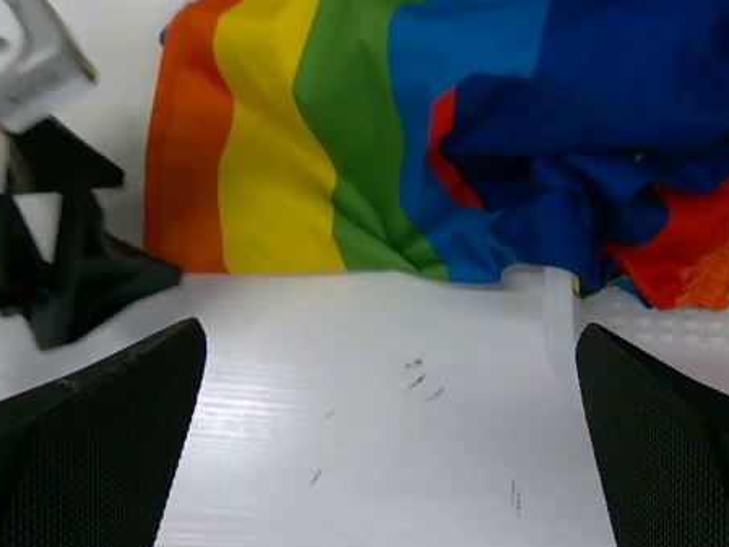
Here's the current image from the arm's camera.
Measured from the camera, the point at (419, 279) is 15.7 in away.
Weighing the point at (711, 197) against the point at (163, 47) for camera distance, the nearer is the point at (711, 197).
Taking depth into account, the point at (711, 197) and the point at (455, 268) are 5.6 in apart.
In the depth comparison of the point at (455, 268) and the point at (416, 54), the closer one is the point at (416, 54).
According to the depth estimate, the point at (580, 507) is 14.6 in from the camera.
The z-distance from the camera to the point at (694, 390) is 3.9 in.
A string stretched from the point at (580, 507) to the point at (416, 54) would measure 10.8 in.
